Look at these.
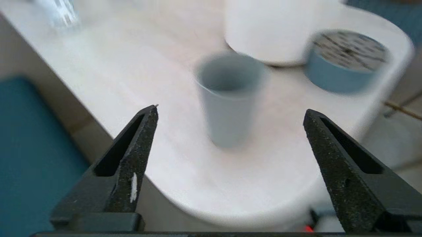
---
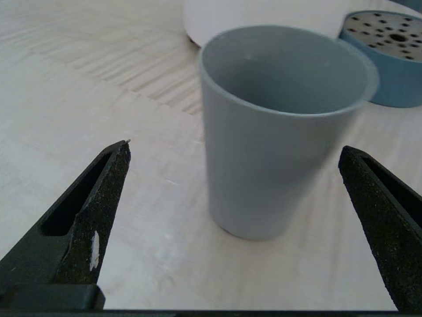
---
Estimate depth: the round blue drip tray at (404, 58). 28.1 cm.
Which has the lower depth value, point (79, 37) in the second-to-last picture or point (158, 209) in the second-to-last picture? Point (79, 37) in the second-to-last picture.
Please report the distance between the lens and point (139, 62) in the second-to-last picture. 47.5 cm.
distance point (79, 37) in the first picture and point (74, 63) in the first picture 13.3 cm.
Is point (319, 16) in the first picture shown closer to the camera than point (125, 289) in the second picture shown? Nope.
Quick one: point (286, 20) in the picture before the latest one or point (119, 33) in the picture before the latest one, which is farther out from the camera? Point (119, 33) in the picture before the latest one.
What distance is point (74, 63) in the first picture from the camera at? 48.4 cm.
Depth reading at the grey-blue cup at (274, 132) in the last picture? 11.5 cm.
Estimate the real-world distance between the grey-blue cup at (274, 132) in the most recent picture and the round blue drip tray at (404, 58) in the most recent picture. 24.9 cm.
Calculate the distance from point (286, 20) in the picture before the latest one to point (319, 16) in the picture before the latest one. 5.1 cm.
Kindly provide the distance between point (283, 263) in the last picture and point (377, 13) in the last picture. 33.1 cm.
